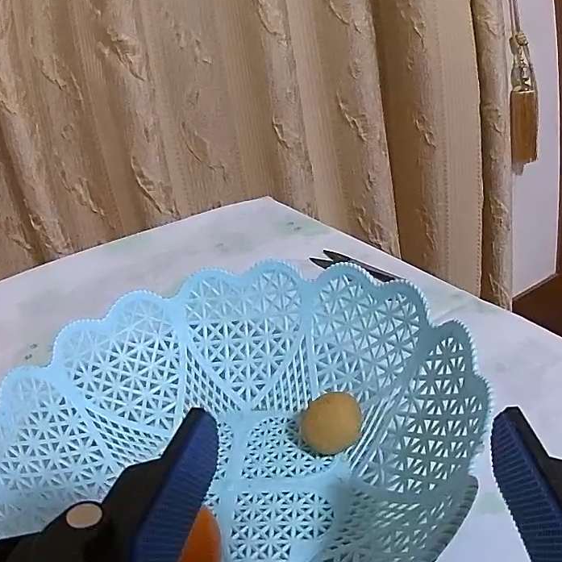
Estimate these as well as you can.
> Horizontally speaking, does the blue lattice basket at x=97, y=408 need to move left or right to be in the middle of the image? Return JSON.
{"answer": "right"}
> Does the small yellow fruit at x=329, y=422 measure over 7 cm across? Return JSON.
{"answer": false}
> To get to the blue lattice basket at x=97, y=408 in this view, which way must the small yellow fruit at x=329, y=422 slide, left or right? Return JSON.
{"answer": "left"}
